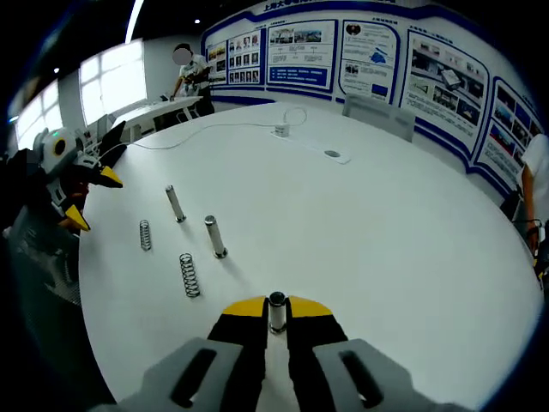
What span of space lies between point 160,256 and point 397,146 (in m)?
0.804

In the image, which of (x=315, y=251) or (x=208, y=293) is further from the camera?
(x=315, y=251)

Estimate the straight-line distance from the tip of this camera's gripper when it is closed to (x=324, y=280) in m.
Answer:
0.078

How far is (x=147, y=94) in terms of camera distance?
267.1 cm

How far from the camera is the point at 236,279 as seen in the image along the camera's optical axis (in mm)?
183

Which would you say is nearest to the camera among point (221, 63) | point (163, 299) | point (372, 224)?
point (163, 299)

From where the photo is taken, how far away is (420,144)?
1381 mm

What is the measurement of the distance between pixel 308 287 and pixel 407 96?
2062 mm

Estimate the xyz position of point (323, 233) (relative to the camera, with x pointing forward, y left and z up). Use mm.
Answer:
(238, -61, -27)

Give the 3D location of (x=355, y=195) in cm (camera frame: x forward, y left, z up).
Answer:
(30.5, -13.9, 3.1)

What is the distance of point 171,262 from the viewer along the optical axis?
190mm

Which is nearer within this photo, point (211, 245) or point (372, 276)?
point (372, 276)

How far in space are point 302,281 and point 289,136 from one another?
44.4 centimetres

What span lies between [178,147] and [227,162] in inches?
8.72

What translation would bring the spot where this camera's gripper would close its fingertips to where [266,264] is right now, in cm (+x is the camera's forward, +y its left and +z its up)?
(7.3, 1.7, 0.3)

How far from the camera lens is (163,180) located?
32.4 centimetres

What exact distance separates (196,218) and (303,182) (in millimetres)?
192

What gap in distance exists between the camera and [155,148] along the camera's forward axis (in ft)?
1.553

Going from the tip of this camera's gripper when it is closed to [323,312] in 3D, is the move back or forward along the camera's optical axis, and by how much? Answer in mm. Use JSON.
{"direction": "back", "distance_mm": 44}

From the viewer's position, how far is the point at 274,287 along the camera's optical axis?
0.179 meters

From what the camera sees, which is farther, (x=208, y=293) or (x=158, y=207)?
(x=158, y=207)

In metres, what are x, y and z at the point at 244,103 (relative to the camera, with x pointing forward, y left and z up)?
(2.973, 0.649, 2.086)

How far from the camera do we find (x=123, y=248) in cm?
19.4

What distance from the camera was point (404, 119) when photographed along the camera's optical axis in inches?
28.22

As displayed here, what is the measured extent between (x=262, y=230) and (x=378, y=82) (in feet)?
6.849

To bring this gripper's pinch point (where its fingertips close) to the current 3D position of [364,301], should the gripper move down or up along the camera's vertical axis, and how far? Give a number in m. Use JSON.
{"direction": "down", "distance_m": 0.035}

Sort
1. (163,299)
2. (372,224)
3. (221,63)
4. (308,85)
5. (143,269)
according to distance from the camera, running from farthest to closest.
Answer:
(221,63) > (308,85) > (372,224) > (143,269) > (163,299)
